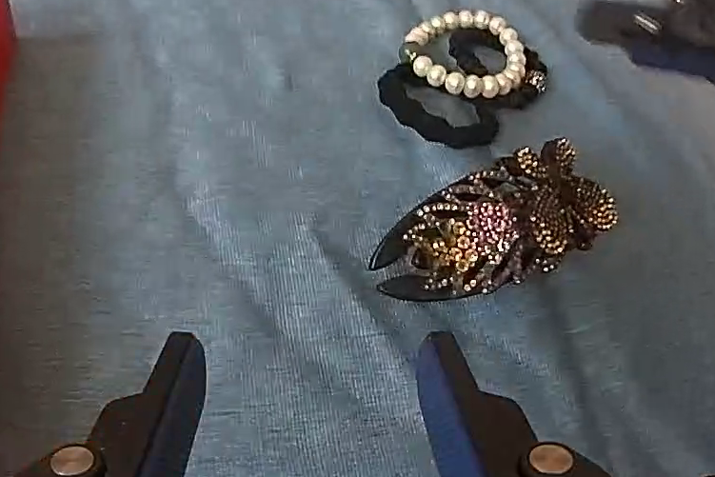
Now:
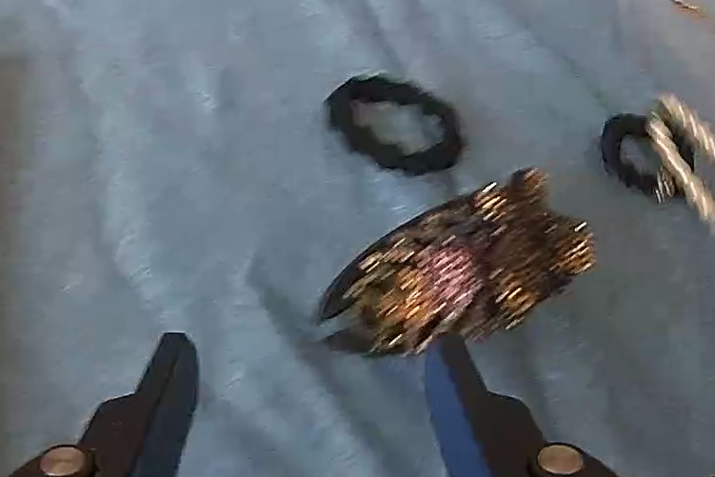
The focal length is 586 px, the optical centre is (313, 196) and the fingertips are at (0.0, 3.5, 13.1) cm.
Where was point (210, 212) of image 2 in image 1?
[275, 175]
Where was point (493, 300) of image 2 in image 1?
[528, 248]
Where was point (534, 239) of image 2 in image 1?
[564, 197]
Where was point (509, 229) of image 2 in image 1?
[542, 188]
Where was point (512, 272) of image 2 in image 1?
[545, 223]
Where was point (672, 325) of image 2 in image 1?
[687, 284]
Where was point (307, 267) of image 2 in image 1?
[363, 221]
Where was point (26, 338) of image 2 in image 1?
[105, 281]
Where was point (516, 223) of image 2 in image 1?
[548, 182]
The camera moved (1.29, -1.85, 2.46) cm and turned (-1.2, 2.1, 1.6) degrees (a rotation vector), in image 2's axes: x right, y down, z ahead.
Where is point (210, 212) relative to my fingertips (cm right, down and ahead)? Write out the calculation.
Same point in image 1: (275, 175)
Lens distortion: small
With the camera's turn undone = (275, 175) rotated by (1.2, -2.1, -1.6) degrees = (253, 164)
Disparity in y = 164 − 212 = -48 px
Pixels from centre = 164 − 196 = -32 px
Depth = (focal length × move down − pixels from centre × move ahead) ÷ disparity = (586 × (-1.85) − (-32) × 2.46) ÷ (-48) = (-1084.1 − (-78.72)) ÷ (-48) = -1005.38 ÷ (-48) = 20.9 cm
Right of the camera = (x − centre x) × depth ÷ focal length = (210 − 313) × 20.9 ÷ 586 = -3.7 cm
Down from the camera = (y − centre y) × depth ÷ focal length = (212 − 196) × 20.9 ÷ 586 = 0.6 cm
From the fingertips = (right, down, depth) − fingertips = (-3.7, 0.6, 20.9) − (0.0, 3.5, 13.1) = (-3.7, -2.9, 7.8) cm
Between the fingers? no
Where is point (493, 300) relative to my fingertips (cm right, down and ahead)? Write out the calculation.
Same point in image 1: (528, 248)
Lens distortion: small
With the camera's turn undone = (528, 248) rotated by (1.2, -2.1, -1.6) degrees = (505, 229)
Disparity in y = 229 − 300 = -71 px
Pixels from centre = 229 − 196 = 33 px
Depth = (focal length × move down − pixels from centre × move ahead) ÷ disparity = (586 × (-1.85) − 33 × 2.46) ÷ (-71) = (-1084.1 − 81.18) ÷ (-71) = -1165.28 ÷ (-71) = 16.4 cm
Right of the camera ≈ 5.3 cm
Down from the camera ≈ 3.0 cm
From the fingertips = (right, down, depth) − fingertips = (5.3, 3.0, 16.4) − (0.0, 3.5, 13.1) = (5.3, -0.5, 3.3) cm
Between the fingers? no
